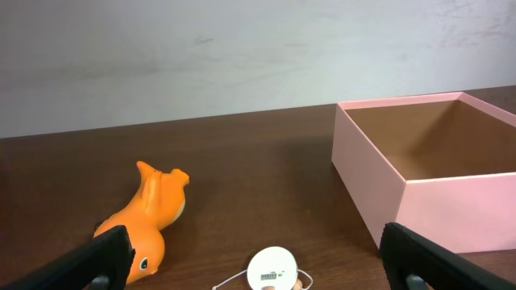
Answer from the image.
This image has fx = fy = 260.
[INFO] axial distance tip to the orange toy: 14.8 cm
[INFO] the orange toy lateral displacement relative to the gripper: Left: 11.2 cm
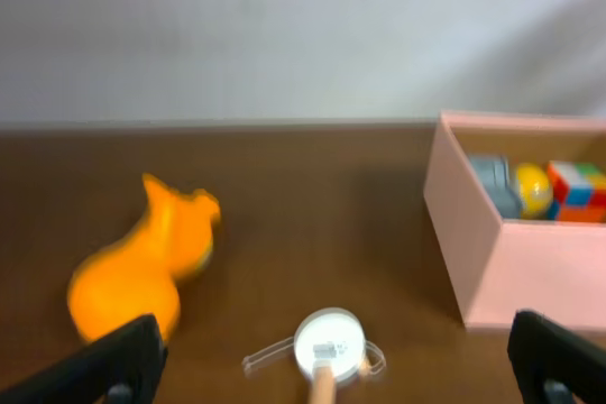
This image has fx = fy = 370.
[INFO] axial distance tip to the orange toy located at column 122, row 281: 11.8 cm
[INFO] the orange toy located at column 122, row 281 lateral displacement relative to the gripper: Left: 14.1 cm
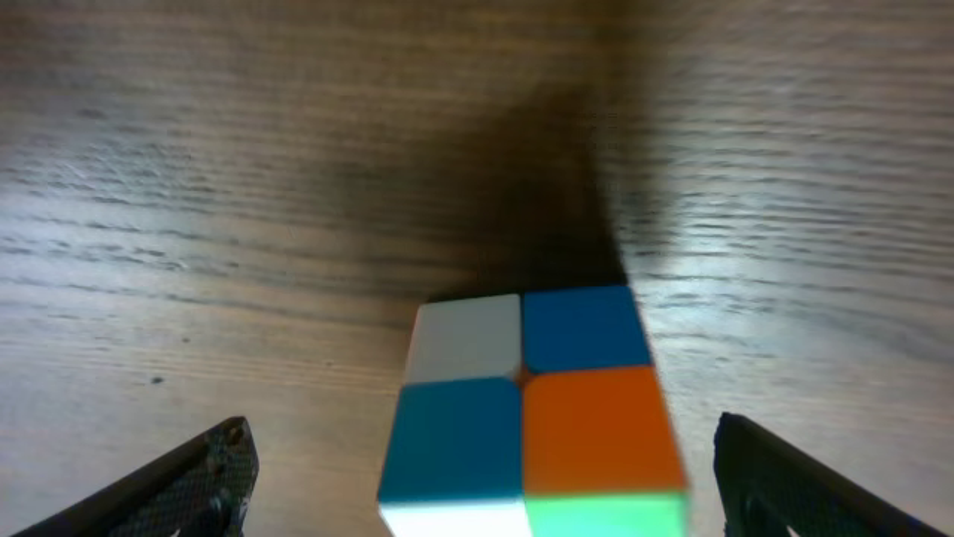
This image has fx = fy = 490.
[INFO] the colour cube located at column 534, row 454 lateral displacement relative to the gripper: Right: 1.1 cm
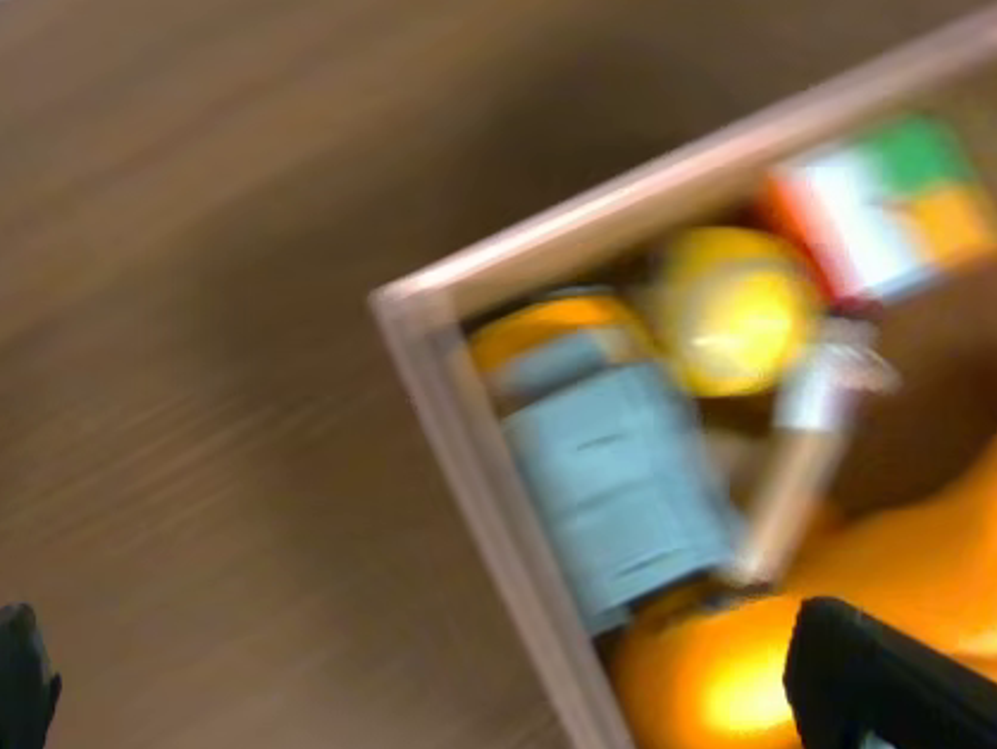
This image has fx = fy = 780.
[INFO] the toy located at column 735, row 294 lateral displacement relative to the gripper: Right: 9.6 cm
